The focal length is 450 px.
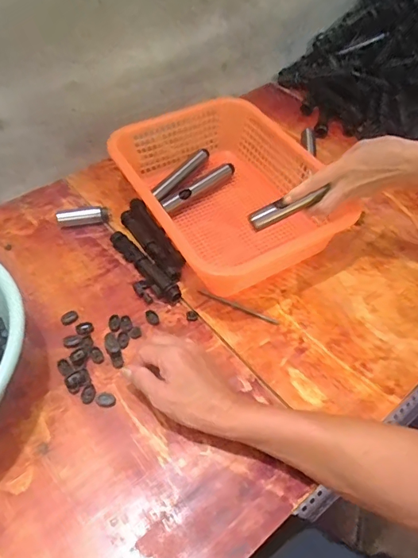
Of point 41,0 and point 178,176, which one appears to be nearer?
point 41,0

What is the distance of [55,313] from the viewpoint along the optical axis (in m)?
0.58

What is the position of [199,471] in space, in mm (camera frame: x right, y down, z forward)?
(-10, 200, 463)

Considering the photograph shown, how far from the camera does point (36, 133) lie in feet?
2.25

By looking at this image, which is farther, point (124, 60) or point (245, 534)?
point (124, 60)

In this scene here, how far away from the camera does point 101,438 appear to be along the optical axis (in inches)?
19.05

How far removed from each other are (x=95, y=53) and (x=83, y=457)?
22.17 inches

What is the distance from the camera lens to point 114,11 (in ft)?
2.12

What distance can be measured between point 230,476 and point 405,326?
0.30m

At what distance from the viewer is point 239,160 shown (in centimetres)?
76.3

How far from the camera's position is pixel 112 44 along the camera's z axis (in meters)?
0.68

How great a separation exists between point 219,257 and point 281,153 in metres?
0.19

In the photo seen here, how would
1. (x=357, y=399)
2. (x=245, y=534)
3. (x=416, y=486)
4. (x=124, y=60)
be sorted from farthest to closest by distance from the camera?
(x=124, y=60), (x=357, y=399), (x=245, y=534), (x=416, y=486)

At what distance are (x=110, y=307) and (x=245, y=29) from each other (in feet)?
1.95

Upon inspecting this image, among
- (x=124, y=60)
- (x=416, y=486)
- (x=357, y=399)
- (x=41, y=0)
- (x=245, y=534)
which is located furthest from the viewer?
(x=124, y=60)

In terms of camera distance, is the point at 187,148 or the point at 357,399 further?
the point at 187,148

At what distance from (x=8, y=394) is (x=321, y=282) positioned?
0.42 metres

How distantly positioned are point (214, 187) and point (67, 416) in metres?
0.42

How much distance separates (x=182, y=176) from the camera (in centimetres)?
74.2

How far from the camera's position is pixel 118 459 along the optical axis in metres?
0.47

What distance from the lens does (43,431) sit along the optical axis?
1.599 ft

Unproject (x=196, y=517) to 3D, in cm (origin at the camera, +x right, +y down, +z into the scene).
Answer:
(-1.2, 23.4, 43.9)

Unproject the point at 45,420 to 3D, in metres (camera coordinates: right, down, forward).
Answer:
(-0.181, 0.157, 0.494)
